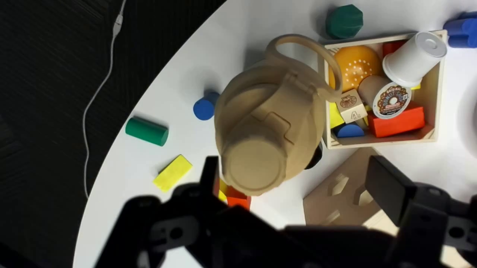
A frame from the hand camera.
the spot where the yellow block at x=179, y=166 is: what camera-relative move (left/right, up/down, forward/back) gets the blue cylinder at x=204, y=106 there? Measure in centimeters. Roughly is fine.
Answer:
Left 5 centimeters, down 9 centimeters, forward 10 centimeters.
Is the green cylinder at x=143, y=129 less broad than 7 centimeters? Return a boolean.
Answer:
True
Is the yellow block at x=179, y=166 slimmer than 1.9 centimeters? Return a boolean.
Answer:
False
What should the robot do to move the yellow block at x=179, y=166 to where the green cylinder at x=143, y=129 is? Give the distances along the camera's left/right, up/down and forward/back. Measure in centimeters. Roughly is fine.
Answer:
Left 5 centimeters, up 6 centimeters, back 3 centimeters.
